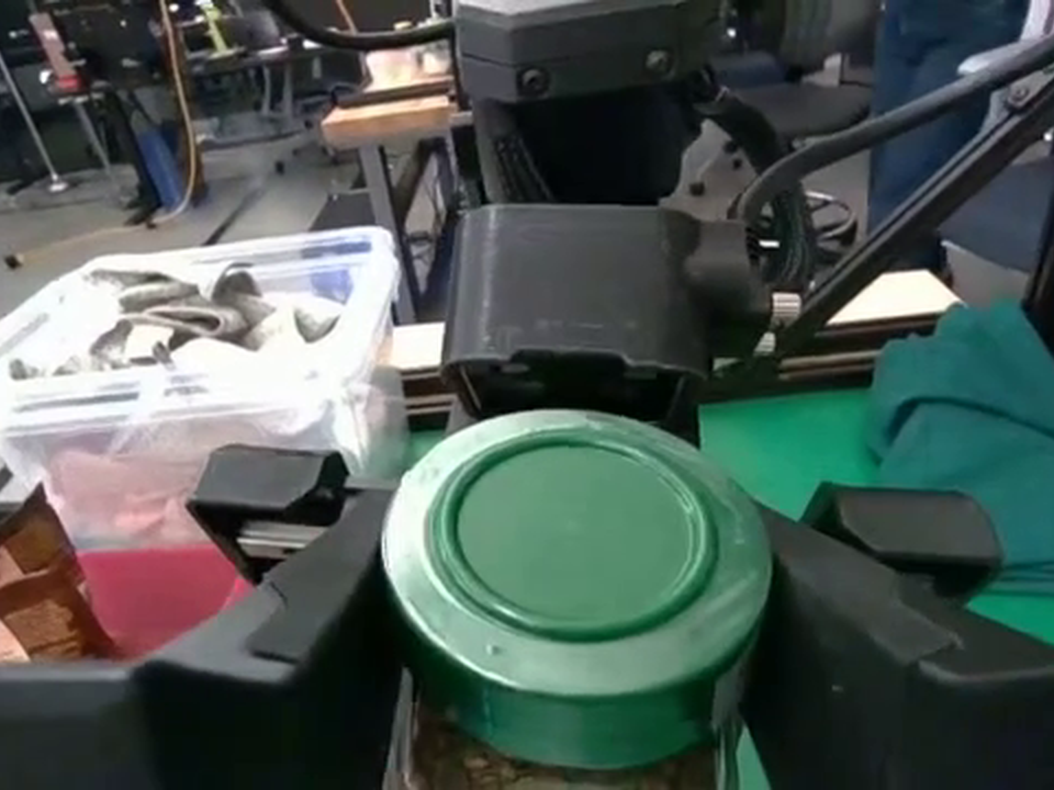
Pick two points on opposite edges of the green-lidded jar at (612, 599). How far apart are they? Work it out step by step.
True span: about 4.2 cm
Opposite edges: (385, 537), (753, 638)
Apparent span = sqrt((753 - 385)^2 + (638 - 537)^2) = 382 px
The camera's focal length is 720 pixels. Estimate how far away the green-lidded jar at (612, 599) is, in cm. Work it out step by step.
Distance = focal length * true span / apparent span = 720 * 4.2 / 382 = 7.9 cm
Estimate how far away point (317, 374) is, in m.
0.427
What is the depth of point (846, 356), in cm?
61.4
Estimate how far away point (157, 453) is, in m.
0.456
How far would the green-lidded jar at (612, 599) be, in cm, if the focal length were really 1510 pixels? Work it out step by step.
Distance = focal length * true span / apparent span = 1510 * 4.2 / 382 = 16.6 cm
